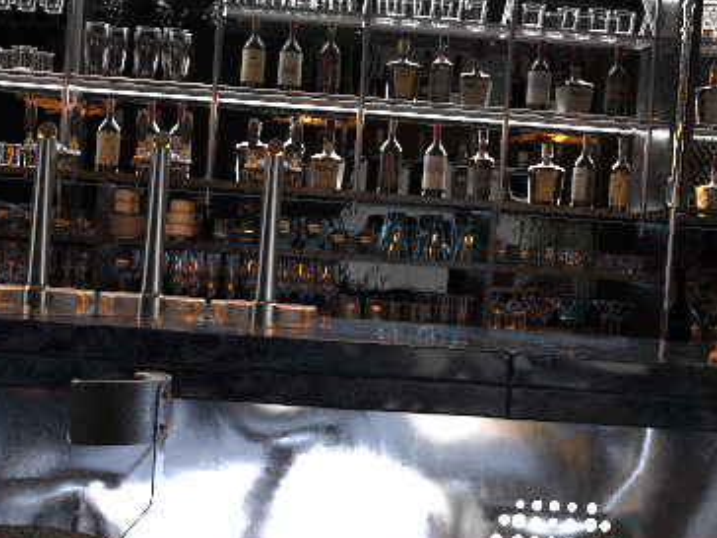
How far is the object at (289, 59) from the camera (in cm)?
687.8
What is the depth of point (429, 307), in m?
6.772
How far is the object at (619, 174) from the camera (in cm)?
695.8
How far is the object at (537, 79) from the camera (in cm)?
692.6
